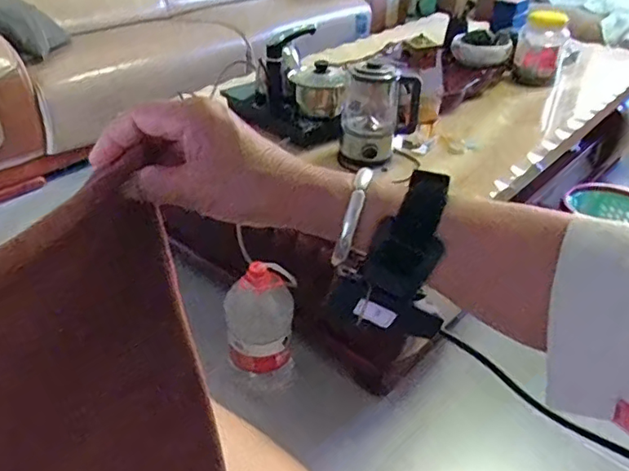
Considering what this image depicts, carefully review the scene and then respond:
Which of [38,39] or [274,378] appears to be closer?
[274,378]

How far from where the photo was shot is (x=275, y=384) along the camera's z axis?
4.580ft

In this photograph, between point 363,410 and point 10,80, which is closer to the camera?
point 363,410

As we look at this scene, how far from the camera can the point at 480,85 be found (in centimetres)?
220.3

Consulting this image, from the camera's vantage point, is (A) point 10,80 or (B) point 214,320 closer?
(B) point 214,320

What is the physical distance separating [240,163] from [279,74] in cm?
131.0

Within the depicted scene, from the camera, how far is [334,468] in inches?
51.99

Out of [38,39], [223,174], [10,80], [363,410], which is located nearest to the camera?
[223,174]

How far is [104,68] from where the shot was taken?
2.257m

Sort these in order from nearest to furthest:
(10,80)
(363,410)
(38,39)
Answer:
(363,410)
(10,80)
(38,39)

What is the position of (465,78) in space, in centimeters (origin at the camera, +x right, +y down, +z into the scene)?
(59.9, -62.4, 224.1)

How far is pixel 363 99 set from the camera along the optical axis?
4.679 feet

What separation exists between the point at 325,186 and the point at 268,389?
3.886 ft

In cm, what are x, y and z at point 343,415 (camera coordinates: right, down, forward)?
(6.8, 43.3, 135.1)

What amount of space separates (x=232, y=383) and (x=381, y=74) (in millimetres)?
857

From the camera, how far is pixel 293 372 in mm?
1374

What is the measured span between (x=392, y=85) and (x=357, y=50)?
100.1 cm

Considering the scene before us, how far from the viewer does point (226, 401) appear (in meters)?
1.429

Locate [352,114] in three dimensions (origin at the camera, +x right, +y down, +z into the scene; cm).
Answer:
(9.7, -31.4, 145.6)

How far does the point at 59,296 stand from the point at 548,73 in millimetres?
2146

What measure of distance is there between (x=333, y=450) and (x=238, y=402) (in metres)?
0.269

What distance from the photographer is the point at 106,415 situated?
0.372 metres

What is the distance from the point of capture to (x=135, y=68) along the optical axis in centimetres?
216.2
